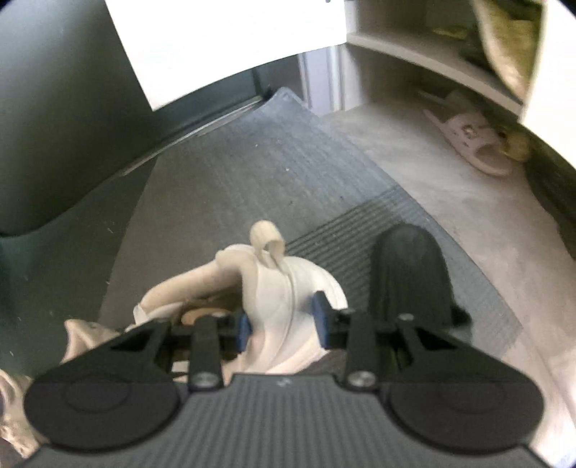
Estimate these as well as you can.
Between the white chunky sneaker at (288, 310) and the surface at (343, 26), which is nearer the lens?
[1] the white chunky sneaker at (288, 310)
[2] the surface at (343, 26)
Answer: 1
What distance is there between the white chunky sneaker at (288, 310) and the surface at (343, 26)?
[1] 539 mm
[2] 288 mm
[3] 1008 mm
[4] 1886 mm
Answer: 1
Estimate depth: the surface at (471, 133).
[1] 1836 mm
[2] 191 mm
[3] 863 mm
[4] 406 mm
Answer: 4
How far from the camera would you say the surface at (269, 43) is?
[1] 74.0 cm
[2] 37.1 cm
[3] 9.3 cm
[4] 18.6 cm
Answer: 2
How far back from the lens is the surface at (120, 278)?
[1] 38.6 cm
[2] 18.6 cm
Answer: 1
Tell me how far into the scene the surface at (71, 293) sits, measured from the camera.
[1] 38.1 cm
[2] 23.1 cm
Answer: 1
